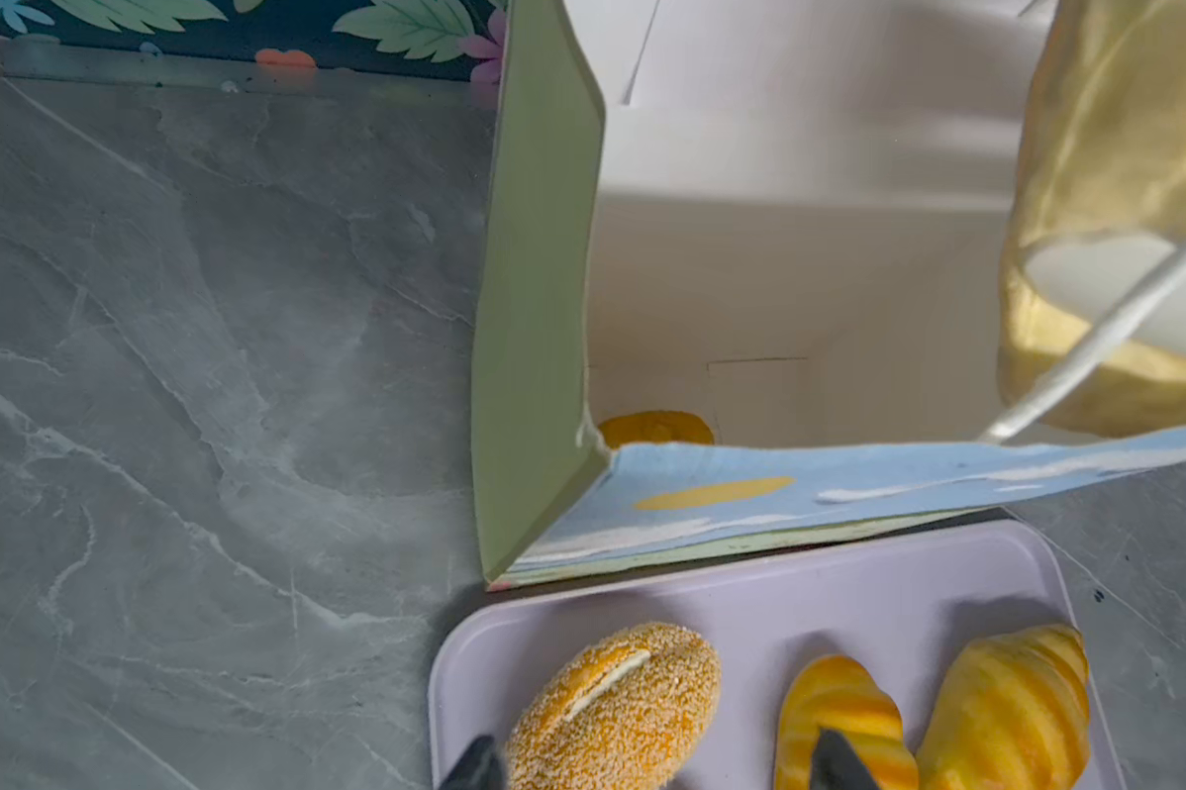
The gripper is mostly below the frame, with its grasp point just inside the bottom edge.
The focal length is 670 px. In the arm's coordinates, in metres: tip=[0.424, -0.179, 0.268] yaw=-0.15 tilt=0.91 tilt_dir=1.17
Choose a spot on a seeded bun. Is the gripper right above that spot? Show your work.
Seeded bun: at (605, 738)
Spot straight below the gripper: (494, 726)
Offset right in the picture ≈ 0.040 m
Offset up in the picture ≈ -0.004 m
Picture right, in the arm's axes = (cos(yaw), sin(yaw)) = (cos(-0.15), sin(-0.15)) = (0.989, -0.149)
Picture up, in the arm's axes = (-sin(yaw), cos(yaw)) = (0.149, 0.989)
Move = offset right * picture right + offset up * picture up = 0.040 * (0.989, -0.149) + (-0.004) * (0.149, 0.989) = (0.039, -0.010) m
Target = tip + move = (0.424, -0.179) + (0.039, -0.010) = (0.463, -0.189) m
Distance to move = sqrt(0.039^2 + (-0.010)^2) = 0.040 m
Lined up (within 0.02 m)? 0.040 >= 0.02, so no
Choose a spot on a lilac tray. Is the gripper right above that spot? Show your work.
Lilac tray: at (889, 601)
Spot straight below the gripper: (494, 726)
Offset right in the picture ≈ 0.222 m
Offset up in the picture ≈ 0.057 m
Picture right, in the arm's axes = (cos(yaw), sin(yaw)) = (cos(-0.15), sin(-0.15)) = (0.989, -0.149)
Picture up, in the arm's axes = (-sin(yaw), cos(yaw)) = (0.149, 0.989)
Move = offset right * picture right + offset up * picture up = 0.222 * (0.989, -0.149) + 0.057 * (0.149, 0.989) = (0.228, 0.023) m
Target = tip + move = (0.424, -0.179) + (0.228, 0.023) = (0.652, -0.156) m
Distance to move = sqrt(0.228^2 + 0.023^2) = 0.229 m
Lined up (within 0.02 m)? 0.229 >= 0.02, so no
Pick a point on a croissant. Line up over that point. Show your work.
Croissant: at (1008, 738)
Spot straight below the gripper: (494, 726)
Offset right in the picture ≈ 0.255 m
Offset up in the picture ≈ -0.010 m
Picture right, in the arm's axes = (cos(yaw), sin(yaw)) = (cos(-0.15), sin(-0.15)) = (0.989, -0.149)
Picture up, in the arm's axes = (-sin(yaw), cos(yaw)) = (0.149, 0.989)
Move = offset right * picture right + offset up * picture up = 0.255 * (0.989, -0.149) + (-0.010) * (0.149, 0.989) = (0.251, -0.048) m
Target = tip + move = (0.424, -0.179) + (0.251, -0.048) = (0.675, -0.227) m
Distance to move = sqrt(0.251^2 + (-0.048)^2) = 0.256 m
Lined up to begin with (within 0.02 m)? 0.256 >= 0.02, so no
